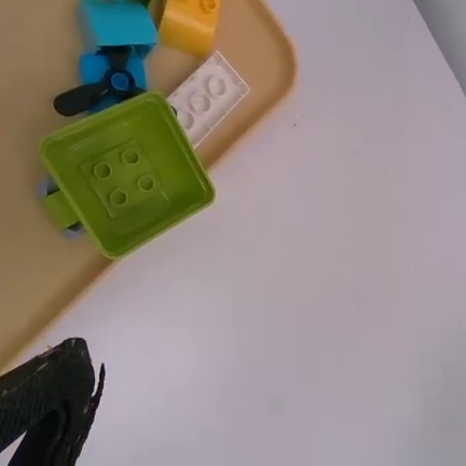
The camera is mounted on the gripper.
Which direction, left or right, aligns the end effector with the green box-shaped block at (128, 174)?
left
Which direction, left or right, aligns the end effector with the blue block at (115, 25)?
left
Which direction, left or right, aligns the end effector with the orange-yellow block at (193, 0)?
left
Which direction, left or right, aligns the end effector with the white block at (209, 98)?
left
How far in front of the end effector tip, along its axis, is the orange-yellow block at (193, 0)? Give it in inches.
approximately 8.3 in
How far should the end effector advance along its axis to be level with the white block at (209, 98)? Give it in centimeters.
approximately 19.9 cm
